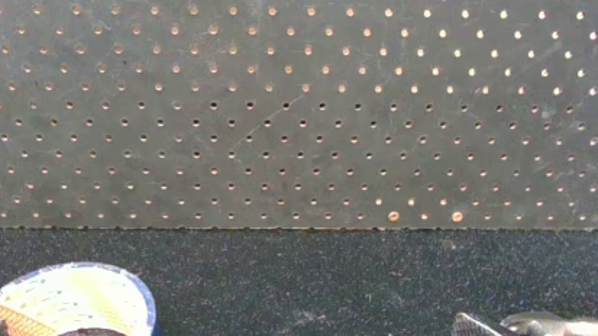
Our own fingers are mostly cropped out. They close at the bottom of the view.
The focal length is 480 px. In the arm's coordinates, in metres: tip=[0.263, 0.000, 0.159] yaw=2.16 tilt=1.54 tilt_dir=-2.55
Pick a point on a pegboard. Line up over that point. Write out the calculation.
Pegboard: at (233, 73)
Where the gripper would land: below the image
Error right in the image ≈ -0.002 m
Error up in the image ≈ 0.248 m
Image right, in the arm's axes = (cos(yaw), sin(yaw)) = (cos(2.16), sin(2.16)) = (-0.556, 0.831)
Image up, in the arm's axes = (-sin(yaw), cos(yaw)) = (-0.831, -0.556)
Move = error right * image right + error up * image up = -0.002 * (-0.556, 0.831) + 0.248 * (-0.831, -0.556) = (-0.205, -0.140) m
Goal = tip + move = (0.263, 0.000) + (-0.205, -0.140) = (0.058, -0.140) m
Distance to move = sqrt((-0.205)^2 + (-0.140)^2) = 0.248 m
Lined up before moving (within 0.02 m)? 0.248 >= 0.02, so no
